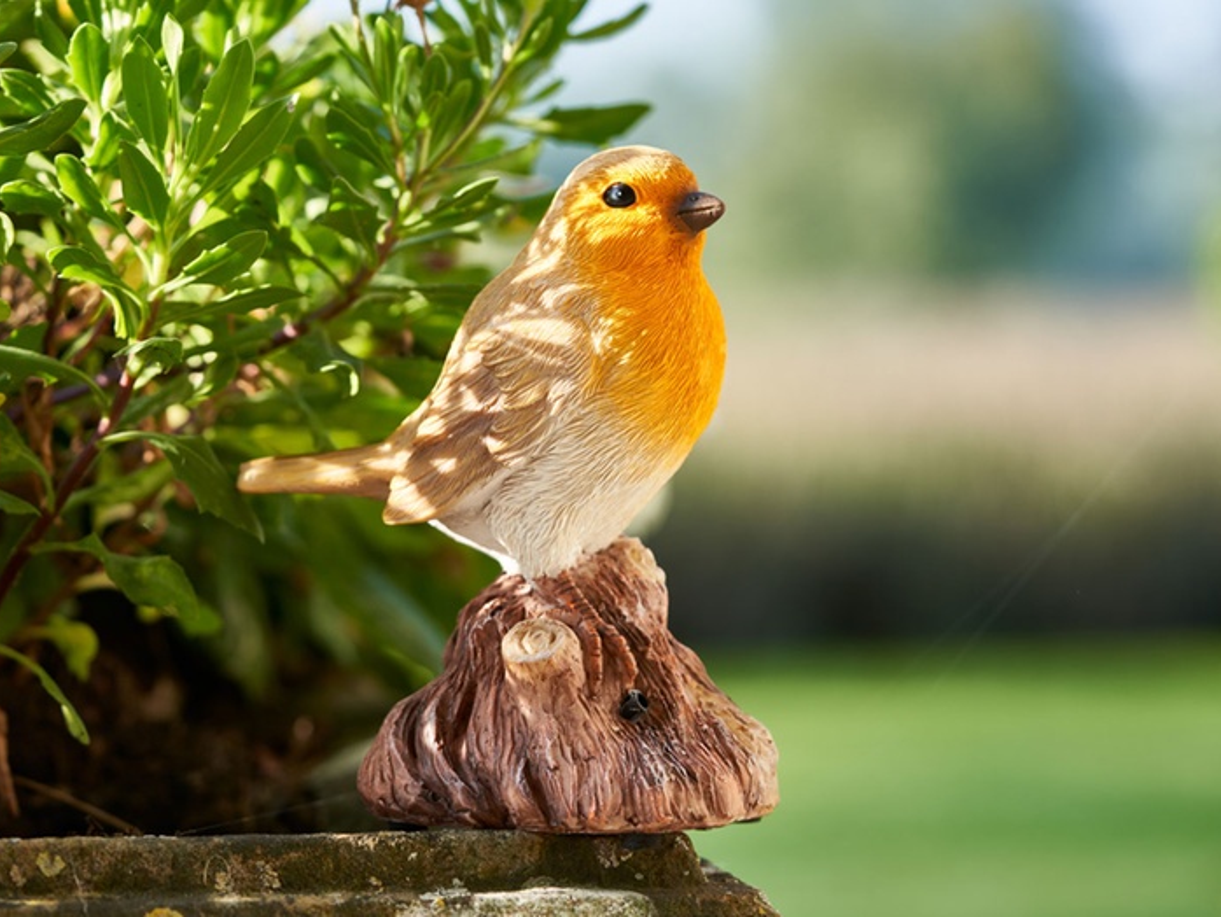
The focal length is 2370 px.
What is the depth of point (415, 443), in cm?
58.0
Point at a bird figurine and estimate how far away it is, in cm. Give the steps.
Pixel: (557, 378)
Opposite edges: (431, 522), (718, 200)
Size in pixels = √((718 − 431)² + (522 − 200)²) = 431 px
Actual size ≈ 10.5 cm
Depth = focal length × actual size ÷ size in pixels = 2370 × 10.5 ÷ 431 = 57.7 cm
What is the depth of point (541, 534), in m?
0.58
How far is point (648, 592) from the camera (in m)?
0.59
